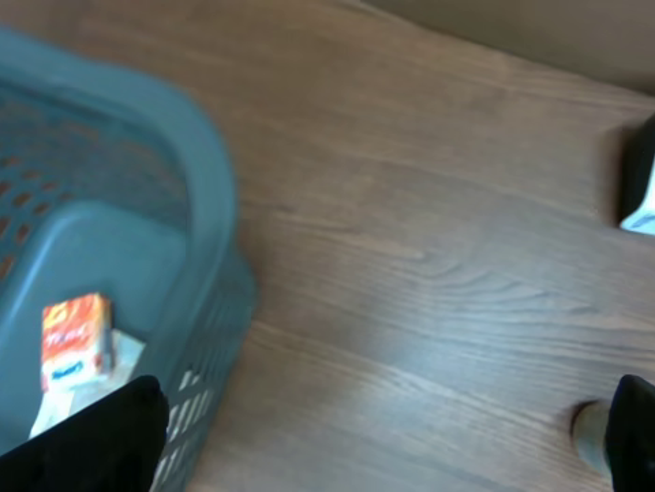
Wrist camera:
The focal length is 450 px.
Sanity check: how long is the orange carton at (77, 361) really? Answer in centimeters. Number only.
7.8

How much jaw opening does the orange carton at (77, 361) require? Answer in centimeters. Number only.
5.5

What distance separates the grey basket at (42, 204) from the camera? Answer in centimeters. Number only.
41.8

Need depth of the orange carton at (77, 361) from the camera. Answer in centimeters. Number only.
37.7

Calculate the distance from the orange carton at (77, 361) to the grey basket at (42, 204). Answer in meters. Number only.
0.156

